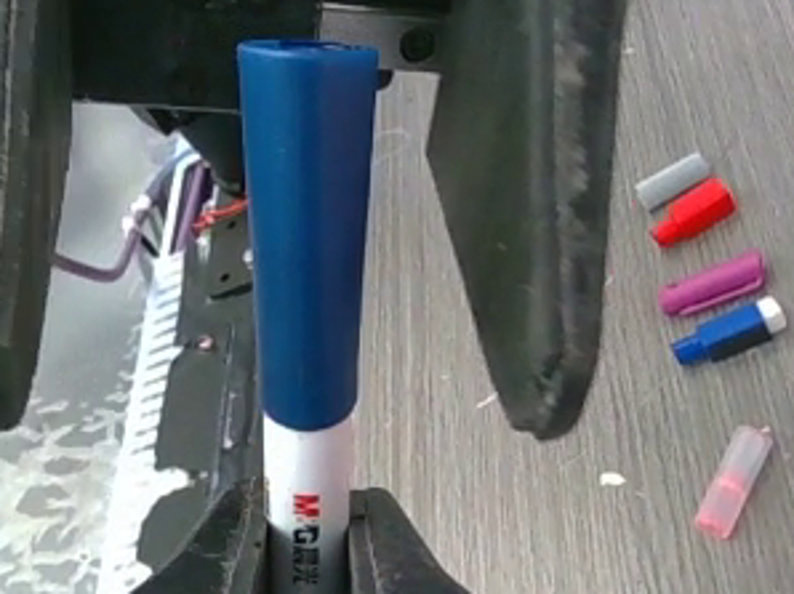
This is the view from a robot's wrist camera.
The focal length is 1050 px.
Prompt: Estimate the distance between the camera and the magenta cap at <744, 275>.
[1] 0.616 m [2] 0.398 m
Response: 2

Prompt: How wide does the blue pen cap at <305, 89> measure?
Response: 0.011 m.

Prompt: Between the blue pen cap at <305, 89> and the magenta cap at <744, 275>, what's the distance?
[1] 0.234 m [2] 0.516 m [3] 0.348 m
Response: 3

